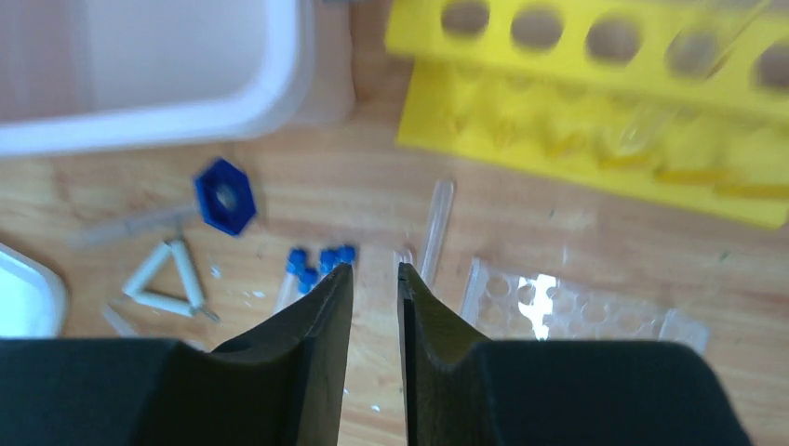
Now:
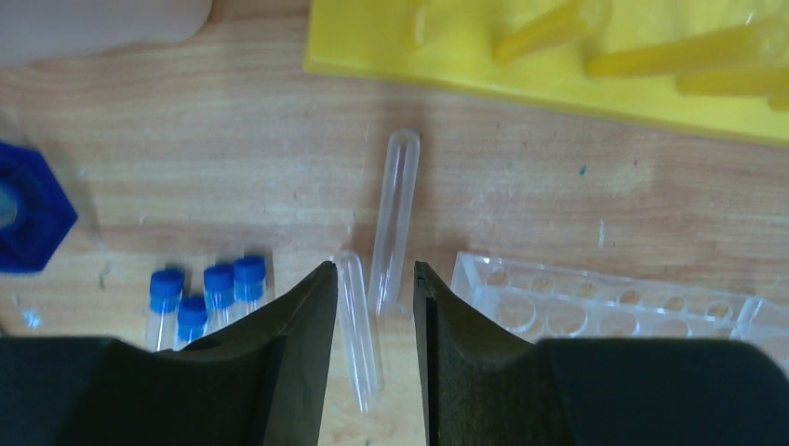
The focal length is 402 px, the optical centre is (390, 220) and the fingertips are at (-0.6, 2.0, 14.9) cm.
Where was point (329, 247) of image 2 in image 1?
[394, 245]
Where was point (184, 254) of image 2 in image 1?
[310, 241]
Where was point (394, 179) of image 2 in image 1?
[436, 208]
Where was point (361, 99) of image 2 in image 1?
[423, 161]
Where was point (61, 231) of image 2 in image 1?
[250, 218]
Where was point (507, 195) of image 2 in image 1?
[504, 224]
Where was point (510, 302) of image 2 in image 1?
[502, 296]
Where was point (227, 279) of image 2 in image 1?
[332, 257]
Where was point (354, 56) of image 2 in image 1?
[422, 138]
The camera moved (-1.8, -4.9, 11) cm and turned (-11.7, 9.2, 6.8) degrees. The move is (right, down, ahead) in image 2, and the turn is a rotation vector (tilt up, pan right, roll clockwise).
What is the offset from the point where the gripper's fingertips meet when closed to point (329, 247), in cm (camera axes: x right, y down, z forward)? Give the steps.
In image 1: (394, 245)
Lens distortion: small
Without the rotation = (394, 245) rotated by (11.7, -9.2, -6.8) degrees = (327, 166)
Parallax in y = 166 − 247 = -81 px
Pixels from centre = 166 − 220 = -54 px
Depth = (focal length × move down − pixels from centre × move ahead) / parallax = (402 × (-4.9) − (-54) × 11) / (-81) = (-1969.8 − (-594)) / (-81) = -1375.8 / (-81) = 17.0 cm
Right of the camera = (x − centre x) × depth / focal length = (329 − 390) × 17.0 / 402 = -2.6 cm
Down from the camera = (y − centre y) × depth / focal length = (247 − 220) × 17.0 / 402 = 1.1 cm
Offset = (right, down, depth) − fingertips = (-2.6, 1.1, 17.0) − (-0.6, 2.0, 14.9) = (-2.0, -0.9, 2.1) cm
Is that point where the fingertips would close? no
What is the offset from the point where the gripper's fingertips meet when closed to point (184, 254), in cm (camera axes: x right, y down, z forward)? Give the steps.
In image 1: (310, 241)
Lens distortion: small
Without the rotation = (310, 241) rotated by (11.7, -9.2, -6.8) degrees = (237, 171)
Parallax in y = 171 − 254 = -83 px
Pixels from centre = 171 − 220 = -49 px
Depth = (focal length × move down − pixels from centre × move ahead) / parallax = (402 × (-4.9) − (-49) × 11) / (-83) = (-1969.8 − (-539)) / (-83) = -1430.8 / (-83) = 17.2 cm
Right of the camera = (x − centre x) × depth / focal length = (184 − 390) × 17.2 / 402 = -8.8 cm
Down from the camera = (y − centre y) × depth / focal length = (254 − 220) × 17.2 / 402 = 1.5 cm
Offset = (right, down, depth) − fingertips = (-8.8, 1.5, 17.2) − (-0.6, 2.0, 14.9) = (-8.2, -0.5, 2.3) cm
Is that point where the fingertips would close? no
